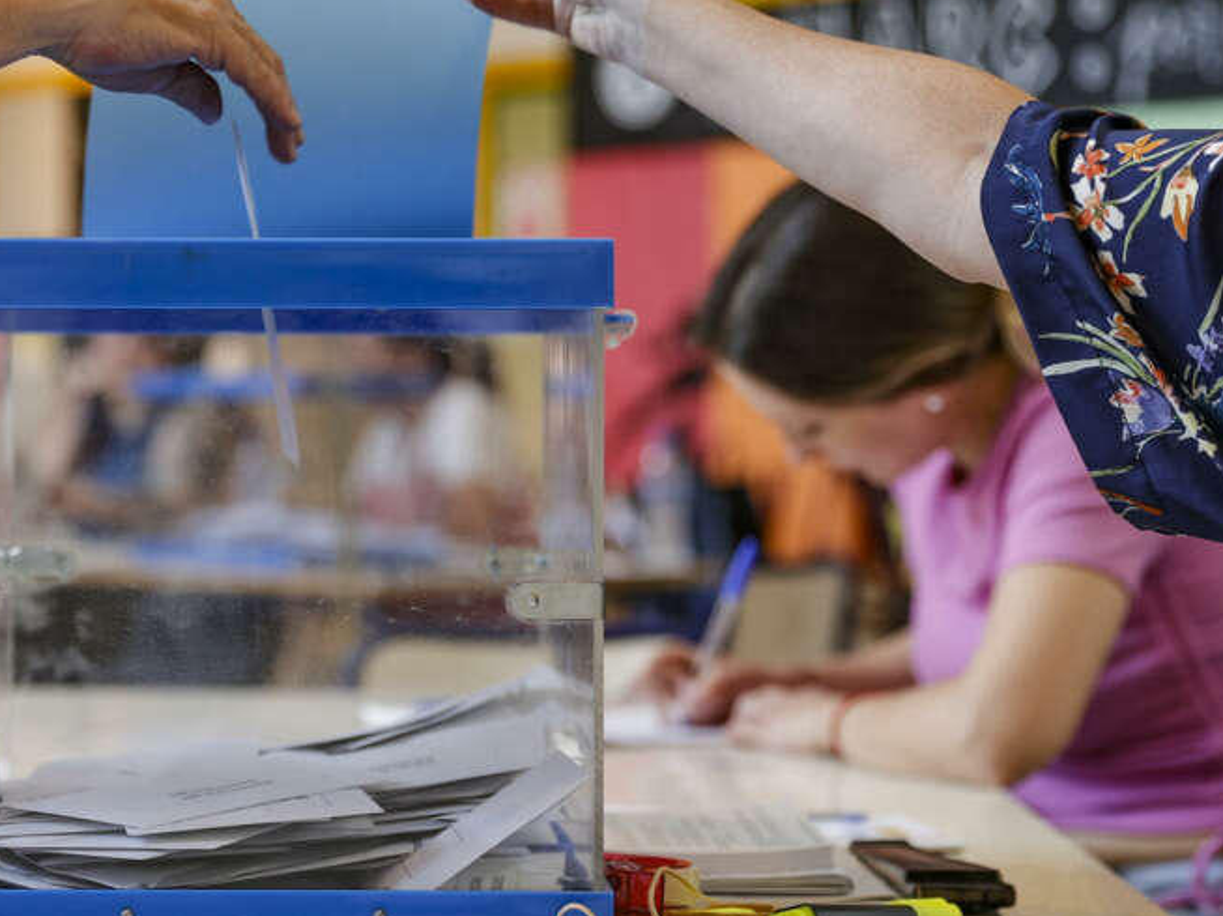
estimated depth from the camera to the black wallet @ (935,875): 147 cm
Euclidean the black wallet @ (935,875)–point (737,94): 46 cm
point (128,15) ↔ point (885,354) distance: 85 cm
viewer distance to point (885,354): 195 cm
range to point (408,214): 147 cm
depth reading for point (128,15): 130 cm
